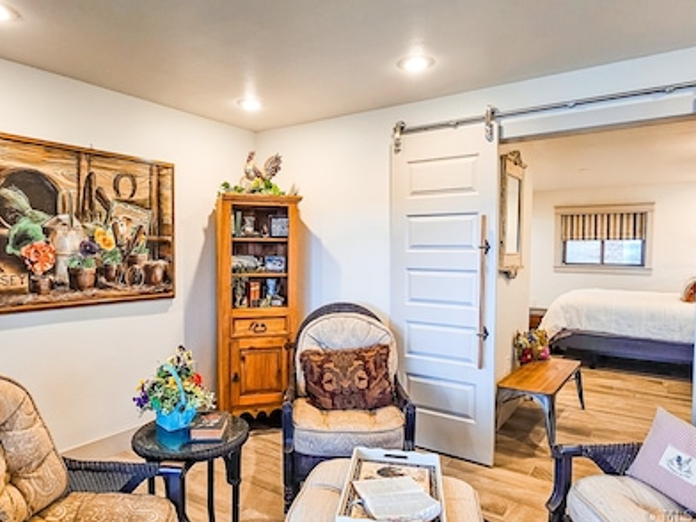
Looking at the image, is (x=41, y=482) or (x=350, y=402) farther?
(x=350, y=402)

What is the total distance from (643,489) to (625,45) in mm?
2038

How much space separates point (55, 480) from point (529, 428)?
10.9ft

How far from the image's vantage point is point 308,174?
149 inches

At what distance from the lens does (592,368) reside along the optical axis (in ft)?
19.0

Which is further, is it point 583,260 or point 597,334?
point 583,260

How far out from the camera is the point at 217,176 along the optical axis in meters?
3.73

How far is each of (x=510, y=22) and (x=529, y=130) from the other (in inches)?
35.0

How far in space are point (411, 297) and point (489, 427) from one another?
0.95 m

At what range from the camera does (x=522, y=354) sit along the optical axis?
3.89 meters

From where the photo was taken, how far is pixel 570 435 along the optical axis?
12.2 ft

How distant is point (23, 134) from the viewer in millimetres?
2526

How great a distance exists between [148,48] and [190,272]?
5.56 feet

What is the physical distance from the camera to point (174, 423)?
199 cm

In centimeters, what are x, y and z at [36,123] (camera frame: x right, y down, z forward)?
(-180, -79, 258)

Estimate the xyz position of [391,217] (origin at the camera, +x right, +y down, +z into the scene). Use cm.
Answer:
(29, -31, 340)

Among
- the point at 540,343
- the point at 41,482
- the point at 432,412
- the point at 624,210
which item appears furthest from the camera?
the point at 624,210

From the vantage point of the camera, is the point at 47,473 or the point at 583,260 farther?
the point at 583,260

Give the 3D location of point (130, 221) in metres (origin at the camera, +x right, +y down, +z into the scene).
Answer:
(-1.47, -0.27, 3.07)

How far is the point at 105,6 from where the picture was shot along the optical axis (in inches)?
74.4

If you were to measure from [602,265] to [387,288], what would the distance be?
227 inches

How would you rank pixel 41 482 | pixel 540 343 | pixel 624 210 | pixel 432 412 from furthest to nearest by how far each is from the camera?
pixel 624 210
pixel 540 343
pixel 432 412
pixel 41 482

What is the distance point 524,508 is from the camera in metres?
2.61
